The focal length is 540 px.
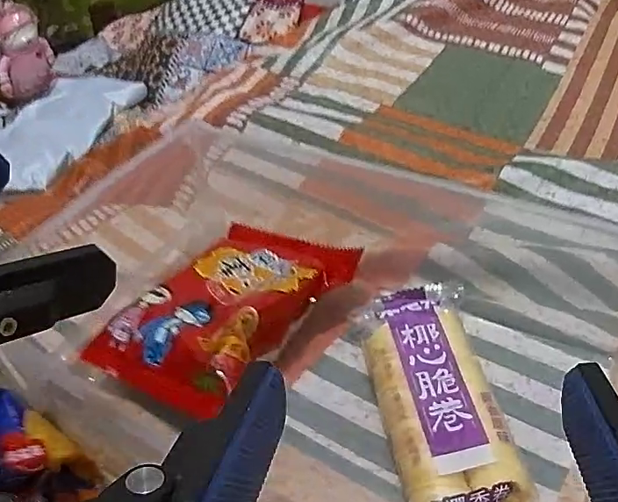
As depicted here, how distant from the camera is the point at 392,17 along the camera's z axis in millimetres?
501

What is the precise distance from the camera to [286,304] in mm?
241

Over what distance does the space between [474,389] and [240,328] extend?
0.099 metres

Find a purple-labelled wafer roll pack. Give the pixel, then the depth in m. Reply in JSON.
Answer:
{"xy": [445, 415], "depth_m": 0.194}

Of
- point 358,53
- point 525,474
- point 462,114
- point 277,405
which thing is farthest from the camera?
point 358,53

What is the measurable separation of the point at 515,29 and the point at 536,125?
0.439 feet

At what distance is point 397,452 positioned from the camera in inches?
7.71

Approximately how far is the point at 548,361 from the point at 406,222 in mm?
119

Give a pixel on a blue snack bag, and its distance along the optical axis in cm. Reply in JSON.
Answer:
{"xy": [6, 441], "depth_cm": 14.7}

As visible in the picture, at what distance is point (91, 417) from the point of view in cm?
16.2

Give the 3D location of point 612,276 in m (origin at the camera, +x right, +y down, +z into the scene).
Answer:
(0.171, 0.015, 0.274)

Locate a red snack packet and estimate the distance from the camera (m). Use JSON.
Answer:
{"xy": [208, 327], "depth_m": 0.231}

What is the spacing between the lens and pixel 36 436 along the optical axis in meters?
0.155

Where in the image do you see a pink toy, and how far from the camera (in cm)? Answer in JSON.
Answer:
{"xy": [24, 55], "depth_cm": 93.7}

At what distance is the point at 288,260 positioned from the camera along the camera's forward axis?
27.1 centimetres

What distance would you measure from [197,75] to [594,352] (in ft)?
2.891

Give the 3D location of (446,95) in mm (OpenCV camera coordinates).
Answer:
(108, -126, 415)

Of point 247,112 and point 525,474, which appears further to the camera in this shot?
point 247,112

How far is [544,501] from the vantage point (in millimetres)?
182

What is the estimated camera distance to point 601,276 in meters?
0.275

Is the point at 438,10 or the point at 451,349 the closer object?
the point at 451,349
